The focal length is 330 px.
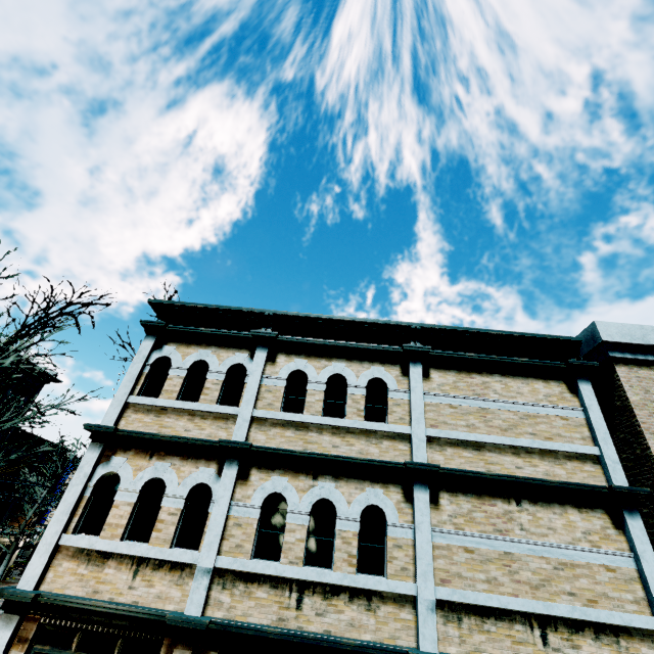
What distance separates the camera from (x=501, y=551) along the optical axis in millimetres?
6094

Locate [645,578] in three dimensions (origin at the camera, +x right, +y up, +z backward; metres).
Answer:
(5.61, -4.44, -5.77)

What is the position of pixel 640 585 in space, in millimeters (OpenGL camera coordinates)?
(5567, -4586, -5812)

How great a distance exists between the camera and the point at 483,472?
21.9ft

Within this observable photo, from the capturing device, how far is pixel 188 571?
5930mm

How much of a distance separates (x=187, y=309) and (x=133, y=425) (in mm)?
3228

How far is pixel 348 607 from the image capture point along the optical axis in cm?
564

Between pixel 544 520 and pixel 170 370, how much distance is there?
28.9 feet

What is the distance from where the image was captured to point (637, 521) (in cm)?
623

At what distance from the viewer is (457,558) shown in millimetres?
6035

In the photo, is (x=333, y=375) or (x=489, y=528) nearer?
(x=489, y=528)

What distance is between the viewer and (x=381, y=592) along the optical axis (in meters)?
5.76

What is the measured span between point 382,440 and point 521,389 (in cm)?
369

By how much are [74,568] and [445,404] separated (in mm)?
8031

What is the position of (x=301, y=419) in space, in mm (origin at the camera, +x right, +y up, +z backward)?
(-569, -2103, -7438)

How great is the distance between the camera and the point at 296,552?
20.0 feet

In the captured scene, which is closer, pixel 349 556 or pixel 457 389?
pixel 349 556

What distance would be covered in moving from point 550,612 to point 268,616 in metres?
4.79

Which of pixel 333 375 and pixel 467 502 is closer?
pixel 467 502

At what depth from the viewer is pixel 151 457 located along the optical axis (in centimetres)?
705

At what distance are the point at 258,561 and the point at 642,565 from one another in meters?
6.89
